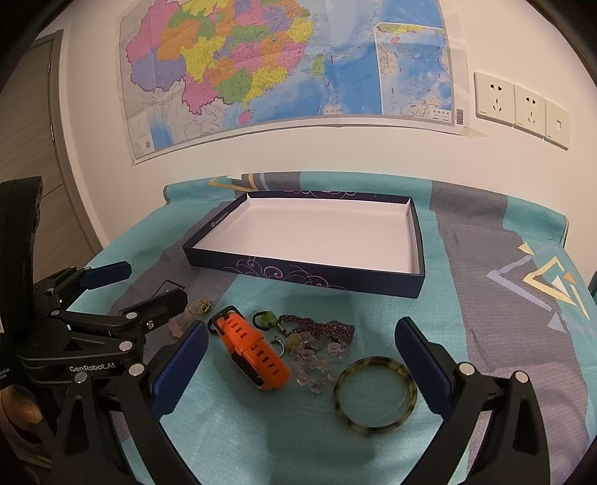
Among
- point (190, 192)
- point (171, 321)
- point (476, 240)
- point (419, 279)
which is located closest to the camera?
point (419, 279)

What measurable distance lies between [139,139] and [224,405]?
776mm

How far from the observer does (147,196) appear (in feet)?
2.206

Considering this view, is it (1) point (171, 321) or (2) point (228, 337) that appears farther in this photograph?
(1) point (171, 321)

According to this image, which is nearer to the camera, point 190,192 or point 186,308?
point 186,308

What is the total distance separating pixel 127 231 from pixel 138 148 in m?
0.328

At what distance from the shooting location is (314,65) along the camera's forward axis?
11.95 inches

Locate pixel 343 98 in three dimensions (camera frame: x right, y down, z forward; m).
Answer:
(0.078, -0.283, 0.330)

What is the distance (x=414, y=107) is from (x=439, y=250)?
0.824 feet

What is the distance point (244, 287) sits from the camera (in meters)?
0.262

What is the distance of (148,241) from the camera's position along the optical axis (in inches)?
15.42

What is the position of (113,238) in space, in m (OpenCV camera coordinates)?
(-1.081, -0.110, 1.003)

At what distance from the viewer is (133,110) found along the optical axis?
1.518ft

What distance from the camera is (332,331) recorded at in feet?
0.611

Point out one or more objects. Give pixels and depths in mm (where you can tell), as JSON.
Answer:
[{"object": "orange watch", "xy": [253, 351], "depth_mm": 131}, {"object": "dark purple bead strand", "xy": [320, 327]}, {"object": "clear bead bracelet", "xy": [315, 360]}, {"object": "mottled green bangle", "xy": [375, 395]}]

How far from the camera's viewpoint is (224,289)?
26.3 cm

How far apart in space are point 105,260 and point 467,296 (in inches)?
24.38

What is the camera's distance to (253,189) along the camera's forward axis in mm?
487
